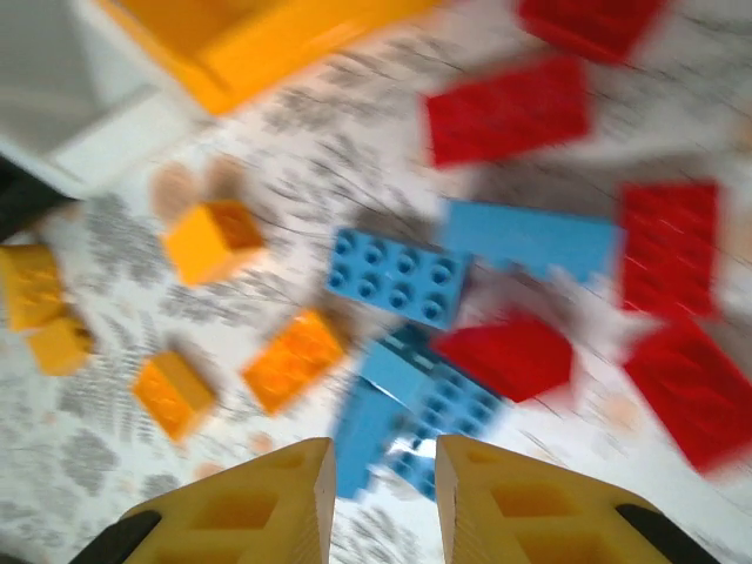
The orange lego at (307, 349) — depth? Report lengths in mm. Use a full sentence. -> The distance from the camera to the orange lego at (307, 349) is 231 millimetres.
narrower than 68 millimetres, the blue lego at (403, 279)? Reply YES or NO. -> YES
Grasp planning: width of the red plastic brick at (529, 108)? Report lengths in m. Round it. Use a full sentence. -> Width-wise, the red plastic brick at (529, 108) comes in at 0.03 metres.
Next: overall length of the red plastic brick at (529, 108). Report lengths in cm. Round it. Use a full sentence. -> The physical length of the red plastic brick at (529, 108) comes to roughly 6 centimetres.
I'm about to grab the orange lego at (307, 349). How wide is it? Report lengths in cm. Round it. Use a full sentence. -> The orange lego at (307, 349) is roughly 3 centimetres across.
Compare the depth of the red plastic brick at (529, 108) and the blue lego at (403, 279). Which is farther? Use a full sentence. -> Between the red plastic brick at (529, 108) and the blue lego at (403, 279), the more distant from the lens is the blue lego.
